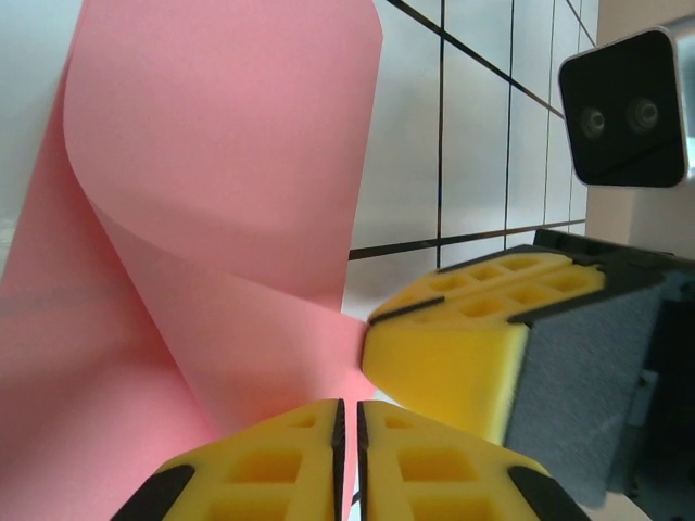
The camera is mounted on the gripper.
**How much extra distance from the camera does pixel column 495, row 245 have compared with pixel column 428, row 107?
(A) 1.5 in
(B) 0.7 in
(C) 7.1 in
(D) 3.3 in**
D

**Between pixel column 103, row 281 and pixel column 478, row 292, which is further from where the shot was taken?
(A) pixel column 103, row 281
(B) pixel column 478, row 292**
B

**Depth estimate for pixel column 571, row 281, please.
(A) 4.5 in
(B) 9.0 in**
A

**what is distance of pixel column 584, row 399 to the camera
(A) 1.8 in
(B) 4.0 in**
B

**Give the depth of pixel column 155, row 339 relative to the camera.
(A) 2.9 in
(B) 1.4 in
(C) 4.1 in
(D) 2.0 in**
C

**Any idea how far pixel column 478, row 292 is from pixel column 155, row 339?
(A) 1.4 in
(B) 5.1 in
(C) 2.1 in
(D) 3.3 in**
D

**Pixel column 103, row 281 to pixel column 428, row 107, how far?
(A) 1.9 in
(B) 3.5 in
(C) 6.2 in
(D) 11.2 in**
C

